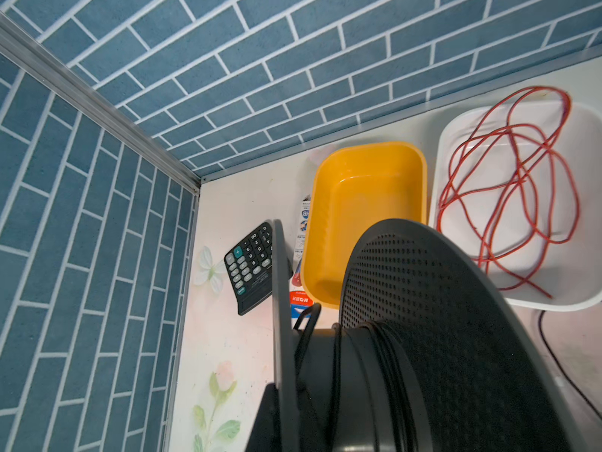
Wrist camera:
### Could you tell me how far apart the surface at [266, 199] and the tub at [362, 196] really are? (in cm)
roughly 20.1 cm

### Out of the surface at [438, 301] and the tub at [362, 196], which one is the farther away?
the tub at [362, 196]

### In this photo, does the calculator at [250, 266] lie less than 60 cm from the point the shot was taken from? True or false?
true

